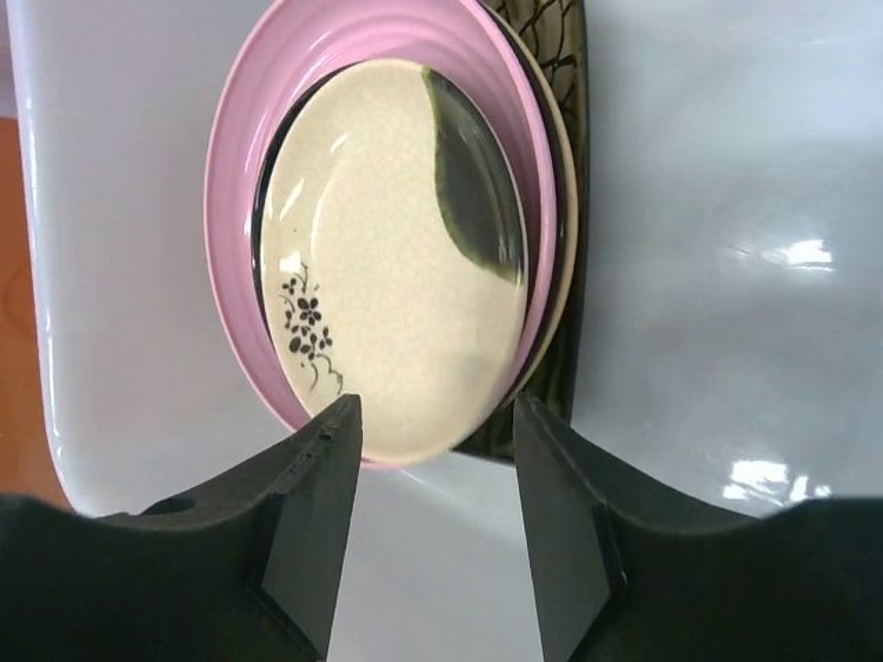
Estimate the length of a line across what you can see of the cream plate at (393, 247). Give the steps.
Physical size ≈ 14.7 cm
Edges: (385, 59), (401, 462)
Size in the image = √((401 - 385)² + (462 - 59)²) = 403 px
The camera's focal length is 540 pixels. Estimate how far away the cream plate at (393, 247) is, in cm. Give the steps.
Depth = focal length × physical size / size in the image = 540 × 14.7 / 403 = 19.7 cm
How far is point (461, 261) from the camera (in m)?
0.187
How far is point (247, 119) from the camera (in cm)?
25.2
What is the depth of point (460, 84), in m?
0.179
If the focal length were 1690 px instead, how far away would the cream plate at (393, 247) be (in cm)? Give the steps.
Depth = focal length × physical size / size in the image = 1690 × 14.7 / 403 = 61.6 cm
